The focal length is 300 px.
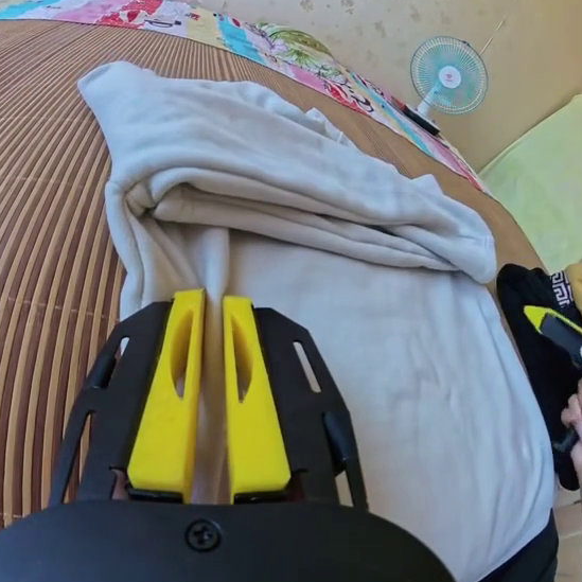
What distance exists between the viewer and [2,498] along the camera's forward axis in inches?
2.92

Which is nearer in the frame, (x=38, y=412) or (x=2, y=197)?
(x=38, y=412)

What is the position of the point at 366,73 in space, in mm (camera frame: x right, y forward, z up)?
(588, 1732, 1454)

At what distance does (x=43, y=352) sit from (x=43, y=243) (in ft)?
0.283

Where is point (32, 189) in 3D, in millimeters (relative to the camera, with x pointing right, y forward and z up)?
(-209, 177, 91)

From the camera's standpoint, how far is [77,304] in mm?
153

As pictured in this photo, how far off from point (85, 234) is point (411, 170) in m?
0.899

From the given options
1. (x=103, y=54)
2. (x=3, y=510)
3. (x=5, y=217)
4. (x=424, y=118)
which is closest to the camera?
(x=3, y=510)

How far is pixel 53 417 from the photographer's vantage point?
112 mm

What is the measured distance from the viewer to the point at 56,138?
8.78 inches

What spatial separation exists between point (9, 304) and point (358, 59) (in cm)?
226.2

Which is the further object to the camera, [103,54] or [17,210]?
[103,54]

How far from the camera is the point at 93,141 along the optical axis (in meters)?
0.245

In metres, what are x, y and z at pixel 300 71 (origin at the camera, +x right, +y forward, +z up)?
(0.088, 1.079, 0.917)

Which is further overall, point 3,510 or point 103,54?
point 103,54

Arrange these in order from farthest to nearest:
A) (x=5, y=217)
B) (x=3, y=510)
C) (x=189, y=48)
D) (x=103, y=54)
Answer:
(x=189, y=48) → (x=103, y=54) → (x=5, y=217) → (x=3, y=510)

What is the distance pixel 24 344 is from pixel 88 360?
0.041 meters

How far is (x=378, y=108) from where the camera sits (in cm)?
133.4

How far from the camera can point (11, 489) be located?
8.0 centimetres

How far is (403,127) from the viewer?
1335 millimetres

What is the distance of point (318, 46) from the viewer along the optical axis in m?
1.319

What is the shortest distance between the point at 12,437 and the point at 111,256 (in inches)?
5.43
